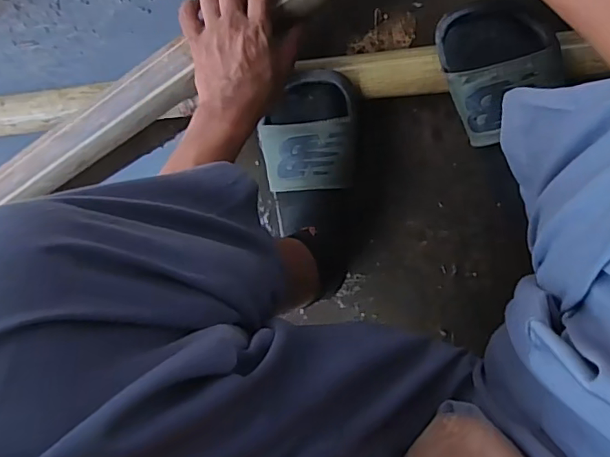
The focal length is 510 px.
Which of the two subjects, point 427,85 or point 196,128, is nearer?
point 196,128

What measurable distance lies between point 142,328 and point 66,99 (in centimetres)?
54.6

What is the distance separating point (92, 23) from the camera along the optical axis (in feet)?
2.219

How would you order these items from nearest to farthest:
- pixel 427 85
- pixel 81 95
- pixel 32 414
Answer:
pixel 32 414 → pixel 427 85 → pixel 81 95

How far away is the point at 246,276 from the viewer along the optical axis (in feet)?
0.968

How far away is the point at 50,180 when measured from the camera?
2.116 feet

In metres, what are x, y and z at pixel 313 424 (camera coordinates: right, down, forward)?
(0.006, 0.094, 0.267)

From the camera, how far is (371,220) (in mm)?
666

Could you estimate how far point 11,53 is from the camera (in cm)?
70.5

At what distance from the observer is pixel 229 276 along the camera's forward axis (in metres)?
0.273

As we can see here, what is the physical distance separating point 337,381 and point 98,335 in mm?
145

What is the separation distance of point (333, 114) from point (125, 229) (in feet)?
1.202

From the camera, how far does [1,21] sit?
2.287ft

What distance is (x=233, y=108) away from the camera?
49.7 centimetres

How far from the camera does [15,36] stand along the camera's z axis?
70.0 centimetres

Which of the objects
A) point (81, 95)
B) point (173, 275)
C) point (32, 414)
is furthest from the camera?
point (81, 95)

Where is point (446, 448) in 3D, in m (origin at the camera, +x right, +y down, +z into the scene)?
(0.085, 0.126, 0.310)

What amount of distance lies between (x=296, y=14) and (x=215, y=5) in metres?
0.081

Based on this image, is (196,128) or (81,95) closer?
(196,128)

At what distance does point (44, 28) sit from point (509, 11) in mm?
593

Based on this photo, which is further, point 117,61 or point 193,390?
point 117,61

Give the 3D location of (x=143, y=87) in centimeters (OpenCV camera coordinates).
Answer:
(-17.6, -16.0, 57.4)

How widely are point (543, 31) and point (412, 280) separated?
0.348 m
